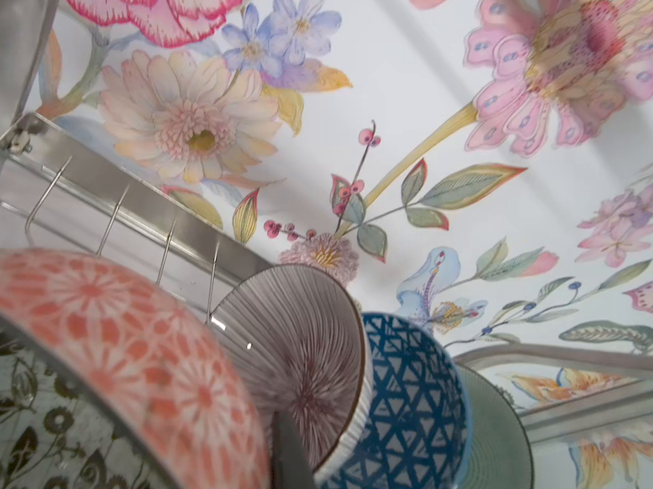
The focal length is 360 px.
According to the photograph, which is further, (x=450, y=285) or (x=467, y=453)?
(x=450, y=285)

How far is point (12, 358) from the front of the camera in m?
0.10

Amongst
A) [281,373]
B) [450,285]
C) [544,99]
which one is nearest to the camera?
[281,373]

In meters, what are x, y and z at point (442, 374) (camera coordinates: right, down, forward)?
(0.064, 0.070, 0.231)

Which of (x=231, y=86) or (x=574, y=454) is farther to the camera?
(x=574, y=454)

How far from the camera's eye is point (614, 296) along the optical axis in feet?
1.57

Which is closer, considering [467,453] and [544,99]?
[467,453]

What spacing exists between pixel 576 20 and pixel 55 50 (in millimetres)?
354

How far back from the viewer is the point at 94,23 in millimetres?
207

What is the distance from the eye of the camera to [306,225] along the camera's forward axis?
35.3 cm

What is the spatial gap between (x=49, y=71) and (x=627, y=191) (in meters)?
0.49

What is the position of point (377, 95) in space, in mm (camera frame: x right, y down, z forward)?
(36, -107, 282)

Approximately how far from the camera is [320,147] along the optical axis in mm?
302

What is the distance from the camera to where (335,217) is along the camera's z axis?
355 millimetres

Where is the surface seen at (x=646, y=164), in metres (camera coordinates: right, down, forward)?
(0.258, -0.064, 0.358)

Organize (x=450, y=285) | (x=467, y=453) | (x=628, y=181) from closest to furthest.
(x=467, y=453) → (x=628, y=181) → (x=450, y=285)

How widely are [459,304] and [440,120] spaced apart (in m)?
0.24

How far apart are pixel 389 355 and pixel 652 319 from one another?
40.2cm

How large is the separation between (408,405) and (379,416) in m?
0.02

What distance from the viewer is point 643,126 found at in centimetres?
33.3

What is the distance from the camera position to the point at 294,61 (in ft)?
0.83

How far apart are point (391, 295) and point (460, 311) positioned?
0.311 feet

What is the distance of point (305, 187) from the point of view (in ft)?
1.06
